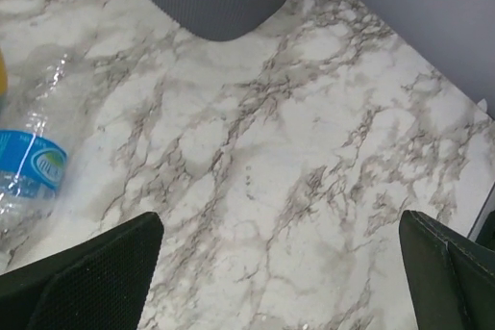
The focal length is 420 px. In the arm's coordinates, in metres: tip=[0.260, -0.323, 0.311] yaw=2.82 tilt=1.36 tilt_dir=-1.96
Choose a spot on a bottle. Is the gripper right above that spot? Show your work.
Bottle: at (14, 184)
Where the gripper would land: (188, 321)
Offset right in the image ≈ -0.162 m
Offset up in the image ≈ 0.096 m
Image right, in the arm's axes = (cos(yaw), sin(yaw)) = (cos(2.82), sin(2.82)) = (-0.949, 0.316)
Image up, in the arm's axes = (-sin(yaw), cos(yaw)) = (-0.316, -0.949)
Move = offset right * image right + offset up * image up = -0.162 * (-0.949, 0.316) + 0.096 * (-0.316, -0.949) = (0.123, -0.142) m
New position = tip + move = (0.260, -0.323) + (0.123, -0.142) = (0.383, -0.465) m
Length of the move = sqrt(0.123^2 + (-0.142)^2) = 0.188 m
Lined up (within 0.02 m)? 0.188 >= 0.02, so no
